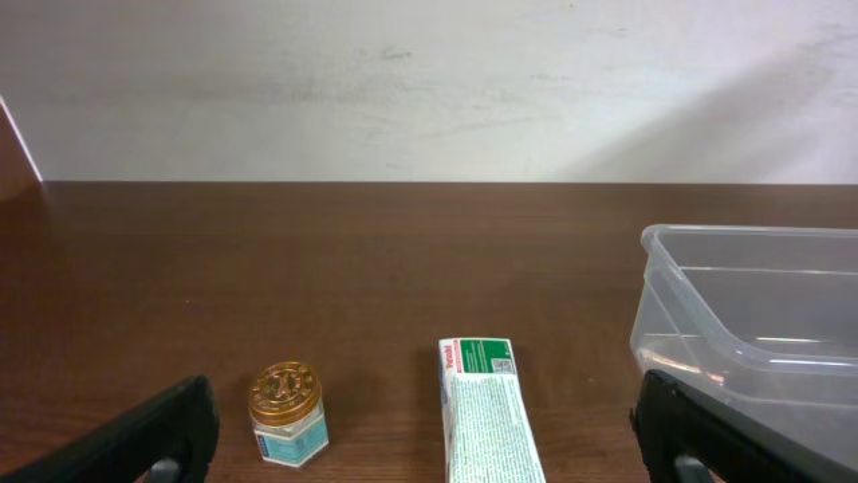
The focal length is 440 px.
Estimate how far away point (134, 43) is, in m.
0.544
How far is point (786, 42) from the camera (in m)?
0.536
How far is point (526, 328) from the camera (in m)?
0.367
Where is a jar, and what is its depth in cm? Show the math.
Pixel: (287, 409)
Edges: (252, 420), (324, 410)
Apparent span = √((324 - 252)² + (420 - 410)²) = 73 px
Real span ≈ 3.9 cm
Distance from the camera = focal length × real span / apparent span = 440 × 3.9 / 73 = 23.5 cm
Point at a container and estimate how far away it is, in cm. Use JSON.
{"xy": [746, 324], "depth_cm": 34.5}
